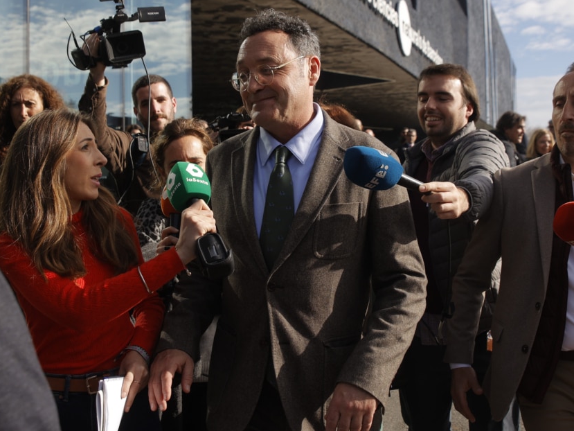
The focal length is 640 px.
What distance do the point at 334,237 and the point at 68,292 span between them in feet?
2.97

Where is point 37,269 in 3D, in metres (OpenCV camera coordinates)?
(-0.85, 0.18, 2.16)

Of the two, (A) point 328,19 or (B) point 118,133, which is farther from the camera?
(A) point 328,19

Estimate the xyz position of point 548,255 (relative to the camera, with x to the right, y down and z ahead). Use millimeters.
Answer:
(978, 149, 2391)

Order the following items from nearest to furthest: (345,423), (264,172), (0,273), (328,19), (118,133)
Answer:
(0,273) < (345,423) < (264,172) < (118,133) < (328,19)

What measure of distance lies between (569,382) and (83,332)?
1.79 m

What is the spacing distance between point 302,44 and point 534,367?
148 cm

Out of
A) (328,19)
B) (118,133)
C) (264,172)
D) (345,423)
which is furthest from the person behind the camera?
(328,19)

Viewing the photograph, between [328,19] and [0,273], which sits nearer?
[0,273]

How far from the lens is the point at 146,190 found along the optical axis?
361 cm

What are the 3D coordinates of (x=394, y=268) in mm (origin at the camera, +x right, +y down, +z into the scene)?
(357, 176, 2126)

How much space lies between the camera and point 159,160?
343 cm

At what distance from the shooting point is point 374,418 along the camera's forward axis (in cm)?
217

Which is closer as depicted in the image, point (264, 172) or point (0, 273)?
point (0, 273)

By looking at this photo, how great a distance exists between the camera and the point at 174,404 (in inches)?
107

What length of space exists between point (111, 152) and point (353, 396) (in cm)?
225

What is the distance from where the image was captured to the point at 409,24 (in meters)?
19.3

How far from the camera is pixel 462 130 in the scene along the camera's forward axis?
332 cm

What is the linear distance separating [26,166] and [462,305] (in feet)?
5.85

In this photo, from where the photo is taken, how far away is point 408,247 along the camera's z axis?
7.05ft

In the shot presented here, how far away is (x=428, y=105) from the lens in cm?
338

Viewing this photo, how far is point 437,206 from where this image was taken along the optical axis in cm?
215

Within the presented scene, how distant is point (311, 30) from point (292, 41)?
185 millimetres
